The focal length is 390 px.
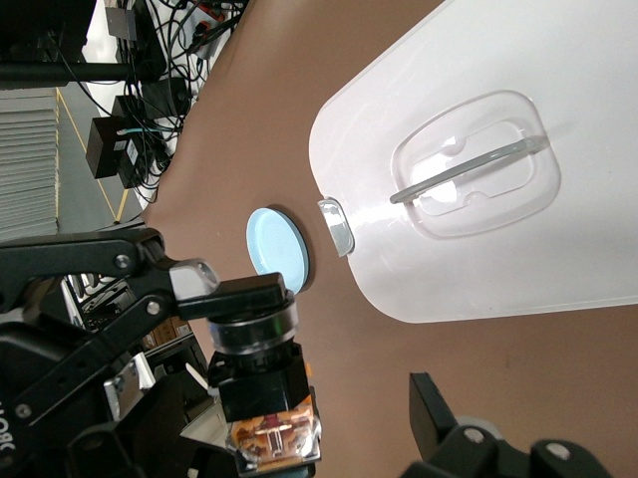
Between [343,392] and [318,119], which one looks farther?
[343,392]

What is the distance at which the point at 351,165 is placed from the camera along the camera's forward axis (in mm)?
379

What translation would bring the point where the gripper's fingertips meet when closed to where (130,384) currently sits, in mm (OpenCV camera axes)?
(-71, 2, 0)

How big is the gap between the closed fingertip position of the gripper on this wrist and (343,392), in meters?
0.658

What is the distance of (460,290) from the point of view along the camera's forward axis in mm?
331

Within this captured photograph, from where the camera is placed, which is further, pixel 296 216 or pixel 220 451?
pixel 296 216

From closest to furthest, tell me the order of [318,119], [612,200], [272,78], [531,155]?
[612,200], [531,155], [318,119], [272,78]

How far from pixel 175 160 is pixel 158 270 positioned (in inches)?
37.09

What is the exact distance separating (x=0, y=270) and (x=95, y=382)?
57mm

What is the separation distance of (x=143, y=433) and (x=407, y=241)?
0.920ft

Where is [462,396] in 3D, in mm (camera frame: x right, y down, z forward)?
(204, 227, 556)

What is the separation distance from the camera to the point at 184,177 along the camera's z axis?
1.007m

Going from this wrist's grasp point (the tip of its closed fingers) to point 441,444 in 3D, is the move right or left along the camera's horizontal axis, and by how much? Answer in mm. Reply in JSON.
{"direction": "right", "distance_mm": 44}

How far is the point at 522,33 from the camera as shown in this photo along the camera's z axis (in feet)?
0.801

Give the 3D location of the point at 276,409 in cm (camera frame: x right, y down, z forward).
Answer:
(-1.7, 6.5, 14.7)

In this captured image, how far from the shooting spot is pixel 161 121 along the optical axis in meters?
1.001

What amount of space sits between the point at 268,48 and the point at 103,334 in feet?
1.968

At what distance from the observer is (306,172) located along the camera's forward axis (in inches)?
25.90

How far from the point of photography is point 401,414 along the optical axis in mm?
664

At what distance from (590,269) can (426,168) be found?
0.140 m

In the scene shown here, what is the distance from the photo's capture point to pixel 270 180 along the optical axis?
73.9cm

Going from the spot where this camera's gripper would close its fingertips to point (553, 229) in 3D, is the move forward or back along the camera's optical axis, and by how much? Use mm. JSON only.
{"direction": "forward", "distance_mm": 101}

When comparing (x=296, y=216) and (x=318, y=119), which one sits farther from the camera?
(x=296, y=216)

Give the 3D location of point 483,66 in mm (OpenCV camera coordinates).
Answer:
(114, -122, 267)

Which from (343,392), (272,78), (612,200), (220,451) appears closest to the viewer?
(220,451)

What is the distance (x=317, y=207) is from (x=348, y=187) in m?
0.278

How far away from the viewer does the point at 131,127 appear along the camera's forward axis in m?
1.066
